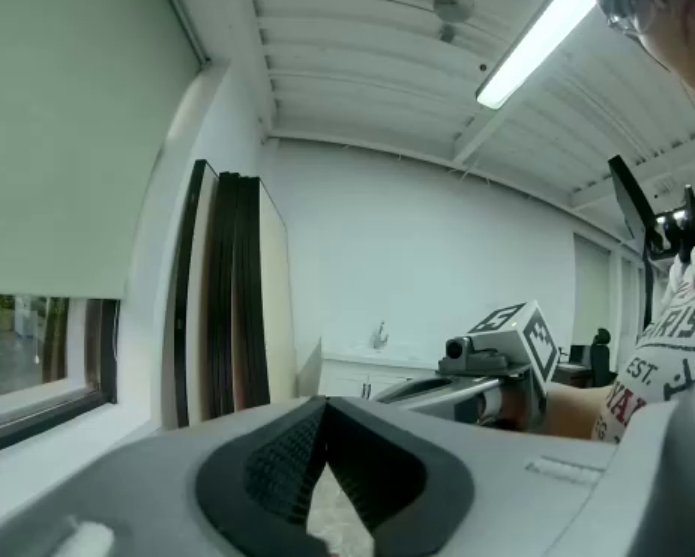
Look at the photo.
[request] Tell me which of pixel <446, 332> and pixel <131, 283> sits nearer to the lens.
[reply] Pixel <131, 283>
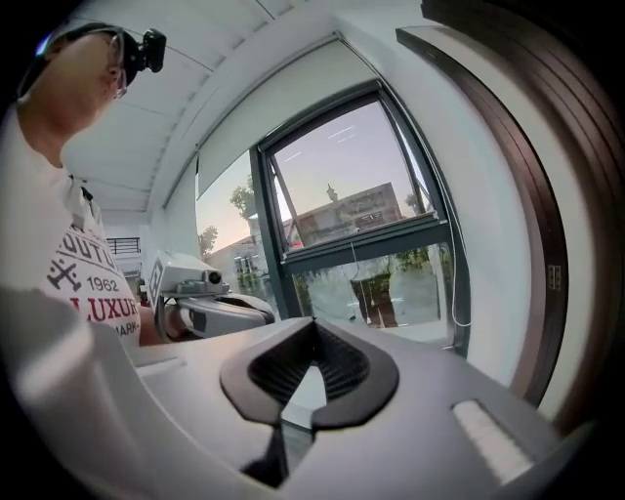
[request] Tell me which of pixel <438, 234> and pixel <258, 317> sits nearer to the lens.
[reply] Pixel <258, 317>
